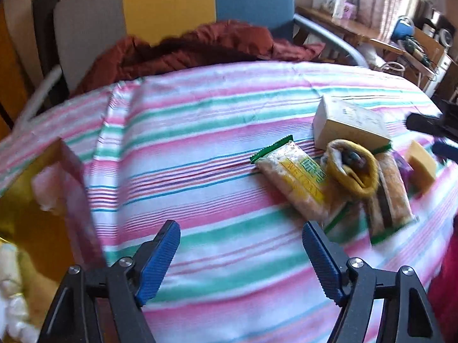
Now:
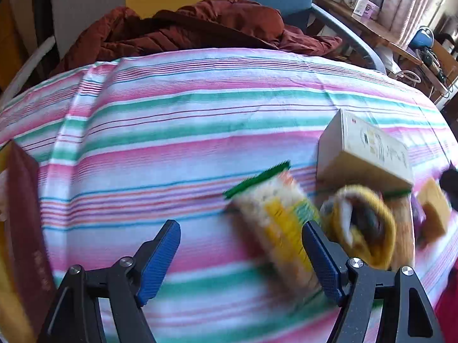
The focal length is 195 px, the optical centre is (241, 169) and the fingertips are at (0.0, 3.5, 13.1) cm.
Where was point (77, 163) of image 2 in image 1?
[122, 158]
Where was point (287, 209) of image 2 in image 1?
[295, 163]
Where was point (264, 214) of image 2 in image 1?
[280, 168]
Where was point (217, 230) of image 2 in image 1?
[247, 186]
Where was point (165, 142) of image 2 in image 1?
[198, 133]
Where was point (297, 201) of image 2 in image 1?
[301, 158]
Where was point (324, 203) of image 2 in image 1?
[322, 158]
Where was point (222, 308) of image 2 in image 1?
[260, 244]
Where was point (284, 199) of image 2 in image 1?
[292, 157]
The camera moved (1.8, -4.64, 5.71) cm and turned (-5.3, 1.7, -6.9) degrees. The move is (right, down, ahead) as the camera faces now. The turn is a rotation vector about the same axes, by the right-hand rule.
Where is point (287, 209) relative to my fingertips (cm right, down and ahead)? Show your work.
Same point in image 1: (295, 163)
Lens distortion: small
With the camera's turn undone = (295, 163) rotated by (5.3, -1.7, 6.9) degrees = (291, 151)
Parallax in y = 151 − 209 = -58 px
Pixels from centre = 151 − 169 = -18 px
Depth = (focal length × move down − pixels from centre × move ahead) / parallax = (195 × (-4.64) − (-18) × 5.71) / (-58) = (-904.8 − (-102.78)) / (-58) = -802.02 / (-58) = 13.8 cm
Right of the camera ≈ 3.4 cm
Down from the camera ≈ 2.9 cm
Offset = (right, down, depth) − fingertips = (3.4, 2.9, 13.8) − (0.0, 3.5, 13.1) = (3.4, -0.6, 0.7) cm
Is that point where the fingertips would close? maybe
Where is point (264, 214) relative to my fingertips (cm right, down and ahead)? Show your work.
Same point in image 1: (280, 168)
Lens distortion: small
With the camera's turn undone = (280, 168) rotated by (5.3, -1.7, 6.9) degrees = (275, 154)
Parallax in y = 154 − 214 = -60 px
Pixels from centre = 154 − 169 = -15 px
Depth = (focal length × move down − pixels from centre × move ahead) / parallax = (195 × (-4.64) − (-15) × 5.71) / (-60) = (-904.8 − (-85.65)) / (-60) = -819.15 / (-60) = 13.7 cm
Right of the camera ≈ 1.7 cm
Down from the camera ≈ 3.3 cm
Offset = (right, down, depth) − fingertips = (1.7, 3.3, 13.7) − (0.0, 3.5, 13.1) = (1.7, -0.2, 0.6) cm
Is that point where the fingertips would close? maybe
